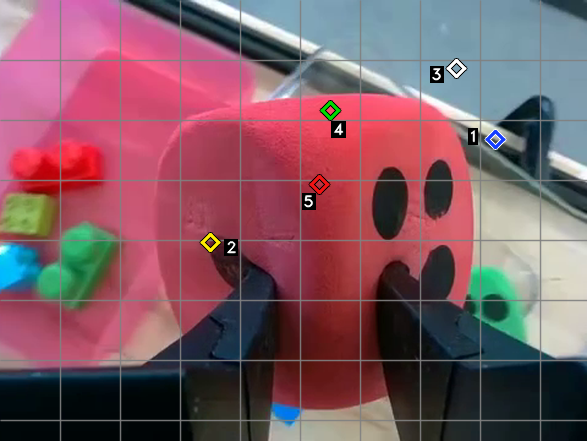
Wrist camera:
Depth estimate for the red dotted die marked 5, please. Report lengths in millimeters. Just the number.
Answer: 86
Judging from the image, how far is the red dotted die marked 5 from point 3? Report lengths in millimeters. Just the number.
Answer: 1299
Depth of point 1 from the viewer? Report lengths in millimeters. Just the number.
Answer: 345
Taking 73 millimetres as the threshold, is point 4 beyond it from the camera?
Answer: yep
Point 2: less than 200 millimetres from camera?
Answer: yep
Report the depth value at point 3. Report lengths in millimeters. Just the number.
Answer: 1201
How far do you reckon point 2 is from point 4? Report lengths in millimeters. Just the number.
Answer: 47
